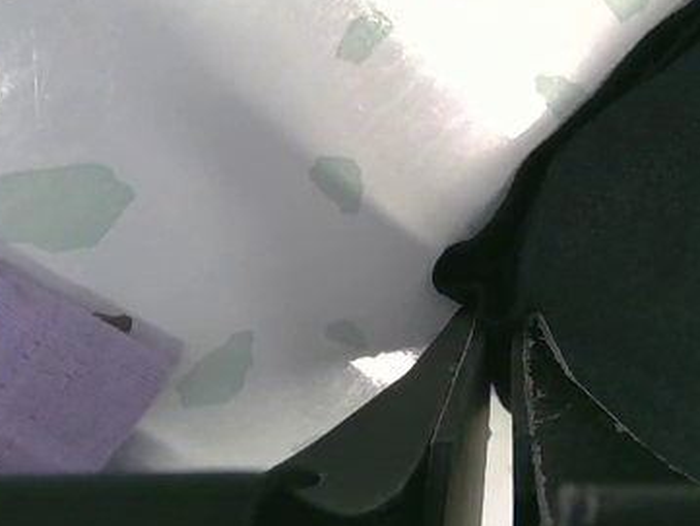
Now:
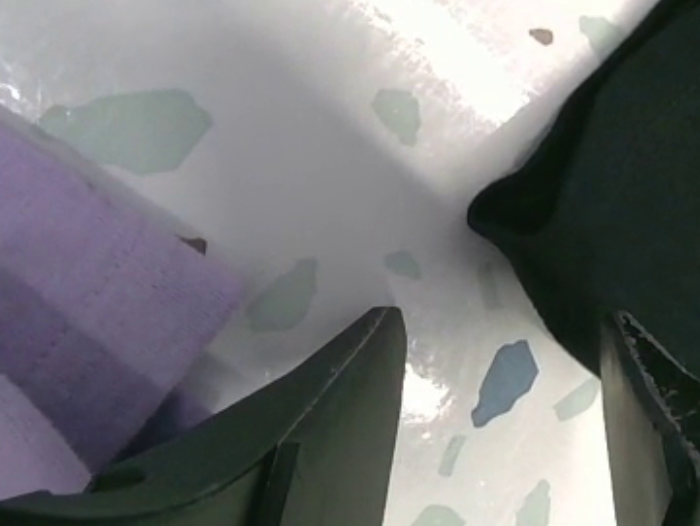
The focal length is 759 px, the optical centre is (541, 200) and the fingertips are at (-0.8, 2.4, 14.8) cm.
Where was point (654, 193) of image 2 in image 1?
[616, 256]
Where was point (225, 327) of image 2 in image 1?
[152, 407]
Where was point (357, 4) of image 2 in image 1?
[292, 70]
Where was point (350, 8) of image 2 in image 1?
[284, 74]
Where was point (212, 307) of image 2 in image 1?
[134, 391]
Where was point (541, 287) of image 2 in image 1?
[497, 355]
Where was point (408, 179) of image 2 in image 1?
[351, 247]
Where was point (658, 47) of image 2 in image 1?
[618, 113]
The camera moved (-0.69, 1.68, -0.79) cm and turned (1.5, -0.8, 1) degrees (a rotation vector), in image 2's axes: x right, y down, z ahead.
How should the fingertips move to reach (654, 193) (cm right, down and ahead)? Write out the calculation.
Match in image 1: (616, 256)
Lens distortion: small
Corrected for the turn = (616, 256) rotated by (-1.5, 0.8, -1) degrees = (628, 275)
Parallax in y = 275 − 193 = 82 px
Pixels from centre = 275 − 200 = 75 px
Depth = (focal length × move down − pixels from centre × move ahead) ÷ parallax = (759 × 1.68 − 75 × (-0.79)) ÷ 82 = (1275.12 − (-59.25)) ÷ 82 = 1334.37 ÷ 82 = 16.3 cm
Right of the camera = (x − centre x) × depth ÷ focal length = (654 − 541) × 16.3 ÷ 759 = 2.4 cm
Down from the camera = (y − centre y) × depth ÷ focal length = (193 − 200) × 16.3 ÷ 759 = -0.2 cm
Offset = (right, down, depth) − fingertips = (2.4, -0.2, 16.3) − (-0.8, 2.4, 14.8) = (3.2, -2.6, 1.5) cm
Between the fingers? no
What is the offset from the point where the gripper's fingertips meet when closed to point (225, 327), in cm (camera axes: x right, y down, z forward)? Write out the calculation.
Match in image 1: (152, 407)
Lens distortion: small
Corrected for the turn = (152, 407) rotated by (-1.5, 0.8, -1) degrees = (166, 434)
Parallax in y = 434 − 327 = 107 px
Pixels from centre = 434 − 200 = 234 px
Depth = (focal length × move down − pixels from centre × move ahead) ÷ parallax = (759 × 1.68 − 234 × (-0.79)) ÷ 107 = (1275.12 − (-184.86)) ÷ 107 = 1459.98 ÷ 107 = 13.6 cm
Right of the camera = (x − centre x) × depth ÷ focal length = (225 − 541) × 13.6 ÷ 759 = -5.7 cm
Down from the camera = (y − centre y) × depth ÷ focal length = (327 − 200) × 13.6 ÷ 759 = 2.3 cm
Offset = (right, down, depth) − fingertips = (-5.7, 2.3, 13.6) − (-0.8, 2.4, 14.8) = (-4.9, -0.1, -1.2) cm
Between the fingers? maybe
